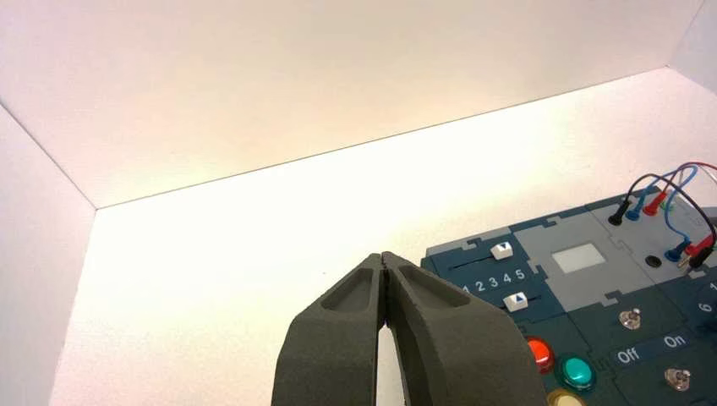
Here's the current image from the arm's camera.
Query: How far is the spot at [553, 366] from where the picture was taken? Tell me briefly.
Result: Estimated at 12.5 inches.
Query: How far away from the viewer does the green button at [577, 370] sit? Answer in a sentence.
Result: That's 12.1 inches.
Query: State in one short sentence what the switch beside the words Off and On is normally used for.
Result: It is normally used to turn something on or off.
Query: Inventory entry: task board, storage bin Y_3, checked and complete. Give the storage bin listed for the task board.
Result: Bin Y_3
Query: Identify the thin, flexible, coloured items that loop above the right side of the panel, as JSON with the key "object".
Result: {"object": "wires"}
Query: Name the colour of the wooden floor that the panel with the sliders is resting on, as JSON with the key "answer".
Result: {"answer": "The panel is not on a wooden floor; it rests on a plain white surface."}
